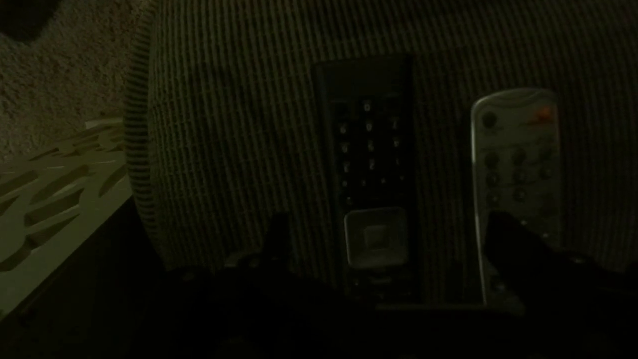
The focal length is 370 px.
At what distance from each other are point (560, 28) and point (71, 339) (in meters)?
0.343

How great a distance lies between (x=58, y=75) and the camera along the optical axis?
80.6 centimetres

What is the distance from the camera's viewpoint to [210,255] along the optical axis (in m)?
0.230

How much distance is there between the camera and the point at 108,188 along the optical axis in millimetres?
361

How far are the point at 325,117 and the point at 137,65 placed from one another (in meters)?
0.166

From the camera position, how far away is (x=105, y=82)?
2.694 ft

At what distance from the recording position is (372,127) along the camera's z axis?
0.186 m

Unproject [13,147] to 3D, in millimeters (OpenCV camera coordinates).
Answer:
(-699, -73, 847)

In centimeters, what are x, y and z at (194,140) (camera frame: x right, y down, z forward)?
(-7.5, -2.3, 22.2)

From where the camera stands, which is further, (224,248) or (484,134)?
(224,248)

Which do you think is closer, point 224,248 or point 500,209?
point 500,209

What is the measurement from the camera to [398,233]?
0.654 ft

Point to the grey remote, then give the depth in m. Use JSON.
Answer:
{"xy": [517, 143], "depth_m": 0.192}

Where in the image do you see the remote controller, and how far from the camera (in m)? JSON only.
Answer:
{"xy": [369, 159], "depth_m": 0.190}

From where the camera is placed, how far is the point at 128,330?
290 millimetres

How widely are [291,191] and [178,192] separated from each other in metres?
0.070

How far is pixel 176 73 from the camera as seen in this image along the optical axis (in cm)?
22.7

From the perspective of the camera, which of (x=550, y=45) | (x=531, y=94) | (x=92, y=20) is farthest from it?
(x=92, y=20)

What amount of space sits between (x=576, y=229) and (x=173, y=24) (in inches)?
11.03
